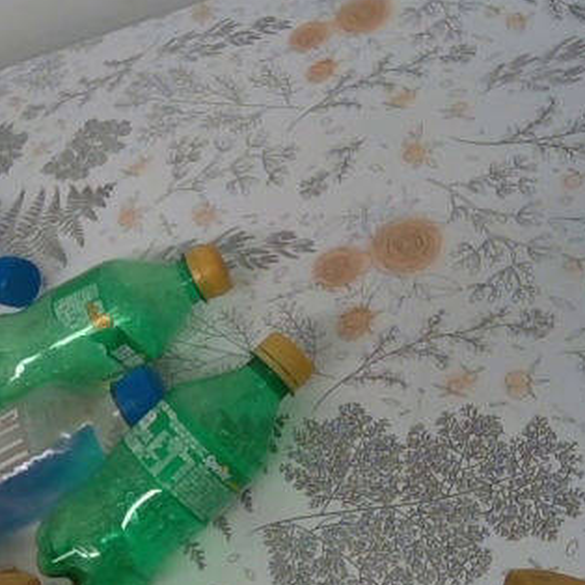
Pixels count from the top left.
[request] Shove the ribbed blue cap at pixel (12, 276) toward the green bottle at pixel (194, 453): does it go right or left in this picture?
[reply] right
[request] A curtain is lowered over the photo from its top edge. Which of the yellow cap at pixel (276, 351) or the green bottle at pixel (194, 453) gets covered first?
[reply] the yellow cap
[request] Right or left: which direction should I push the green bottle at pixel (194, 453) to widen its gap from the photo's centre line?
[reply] left
